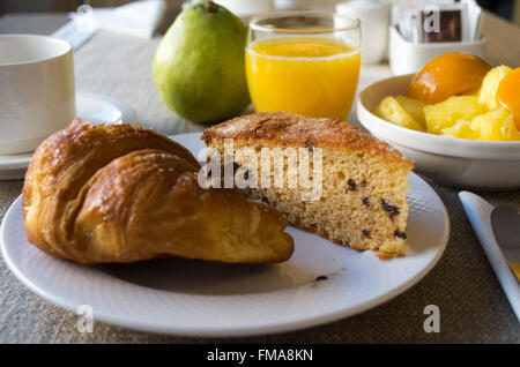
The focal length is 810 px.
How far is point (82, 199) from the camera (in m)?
0.367
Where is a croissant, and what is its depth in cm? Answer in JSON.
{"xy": [139, 203], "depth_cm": 35.9}
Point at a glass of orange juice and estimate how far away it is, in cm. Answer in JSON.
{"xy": [303, 62], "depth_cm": 52.0}
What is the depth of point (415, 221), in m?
0.400
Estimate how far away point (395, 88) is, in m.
0.542
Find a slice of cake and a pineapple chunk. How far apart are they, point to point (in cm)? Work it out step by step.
Slice of cake: pixel (333, 172), depth ≈ 41.8 cm
Pineapple chunk: pixel (451, 112), depth ≈ 47.2 cm
Gap in the image plane ≈ 8.2 cm
Depth gap = 47.2 - 41.8 = 5.4 cm
Total distance = √(gap in the image plane² + depth gap²) = √(8.2² + 5.4²) = 9.8 cm
